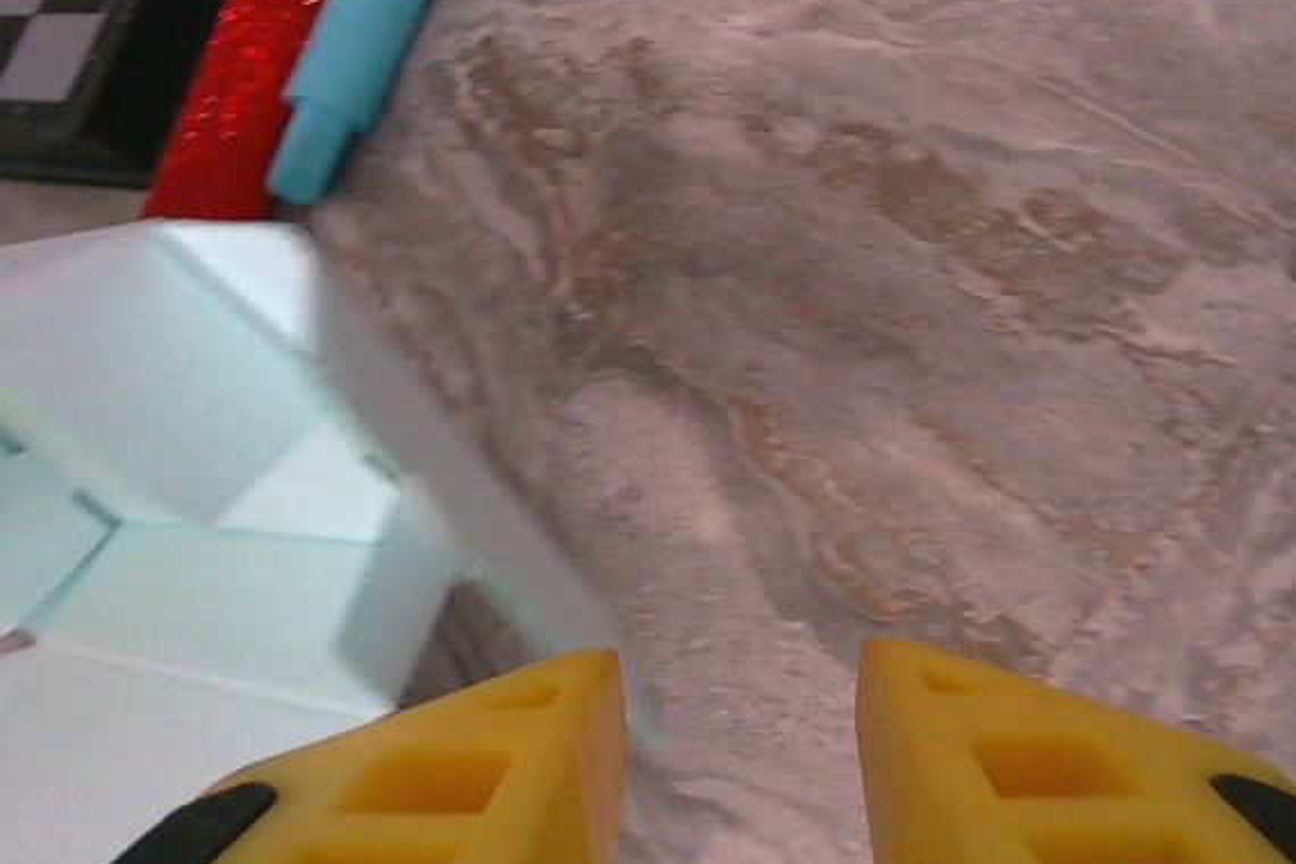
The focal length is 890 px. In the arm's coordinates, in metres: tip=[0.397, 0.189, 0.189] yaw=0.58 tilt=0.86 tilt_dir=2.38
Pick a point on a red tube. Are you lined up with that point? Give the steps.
Red tube: pixel (262, 10)
Going straight down, the gripper lands at: (895, 700)
Offset right in the image ≈ -0.218 m
Offset up in the image ≈ 0.253 m
Image right, in the arm's axes = (cos(yaw), sin(yaw)) = (cos(0.58), sin(0.58)) = (0.836, 0.548)
Image up, in the arm's axes = (-sin(yaw), cos(yaw)) = (-0.548, 0.836)
Move = offset right × image right + offset up × image up = -0.218 × (0.836, 0.548) + 0.253 × (-0.548, 0.836) = (-0.321, 0.092) m
Target = tip + move = (0.397, 0.189) + (-0.321, 0.092) = (0.076, 0.281) m
Distance to move = √((-0.321)² + 0.092²) = 0.334 m
Lined up (within 0.02 m)? 0.334 ≥ 0.02, so no
